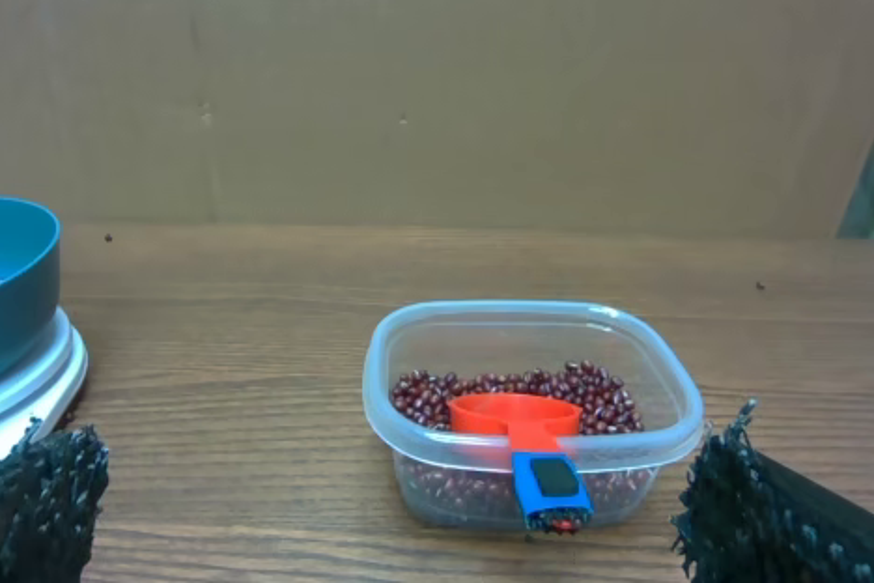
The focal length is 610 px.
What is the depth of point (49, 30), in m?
0.546
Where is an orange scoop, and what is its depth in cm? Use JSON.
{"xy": [516, 423], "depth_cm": 27.4}
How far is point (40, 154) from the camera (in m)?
0.597
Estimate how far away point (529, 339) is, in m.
0.355
